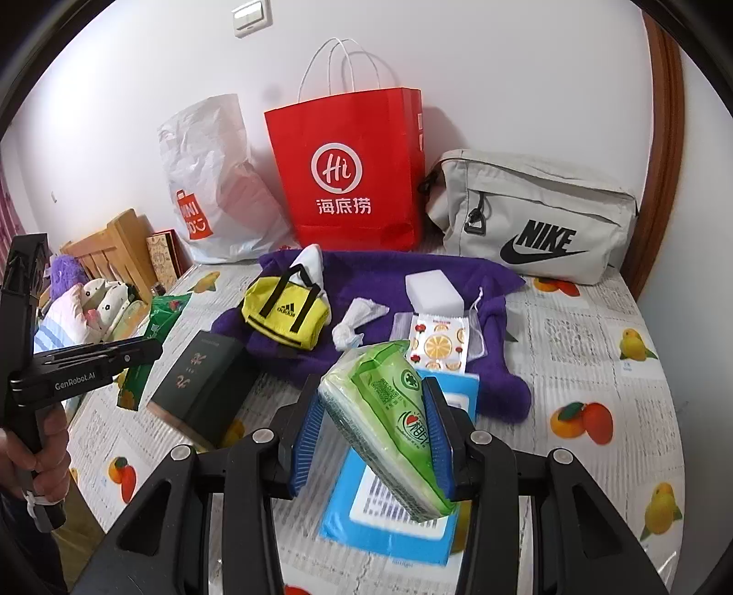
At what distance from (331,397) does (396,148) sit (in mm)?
366

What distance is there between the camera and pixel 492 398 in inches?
9.54

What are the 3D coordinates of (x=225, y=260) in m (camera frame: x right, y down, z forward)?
(-0.296, -0.102, 0.510)

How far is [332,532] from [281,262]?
1.300ft

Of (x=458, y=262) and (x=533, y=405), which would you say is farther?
(x=458, y=262)

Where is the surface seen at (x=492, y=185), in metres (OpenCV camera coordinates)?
(0.170, -0.179, 0.347)

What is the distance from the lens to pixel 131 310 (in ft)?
2.784

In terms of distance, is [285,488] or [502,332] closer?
[285,488]

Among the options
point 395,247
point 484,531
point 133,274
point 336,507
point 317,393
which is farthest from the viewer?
point 133,274

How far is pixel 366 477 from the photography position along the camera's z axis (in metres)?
0.173

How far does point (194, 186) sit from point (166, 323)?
12.27 inches

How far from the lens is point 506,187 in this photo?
0.340 m

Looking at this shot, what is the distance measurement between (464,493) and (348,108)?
43.1 cm

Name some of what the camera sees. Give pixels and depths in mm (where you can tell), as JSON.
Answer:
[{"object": "purple towel", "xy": [402, 270]}, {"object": "yellow mini duffel", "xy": [286, 311], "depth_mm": 344}, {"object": "fruit-print sachet", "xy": [439, 341], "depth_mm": 289}, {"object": "crumpled tissue", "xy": [357, 316], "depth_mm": 348}, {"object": "green soft tissue pack", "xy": [389, 402], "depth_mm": 100}, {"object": "white sponge block", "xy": [433, 291], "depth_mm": 328}]

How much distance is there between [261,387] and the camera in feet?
1.008

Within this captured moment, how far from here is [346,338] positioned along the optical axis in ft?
1.051

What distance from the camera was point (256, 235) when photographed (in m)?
0.477

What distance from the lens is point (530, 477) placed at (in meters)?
0.061
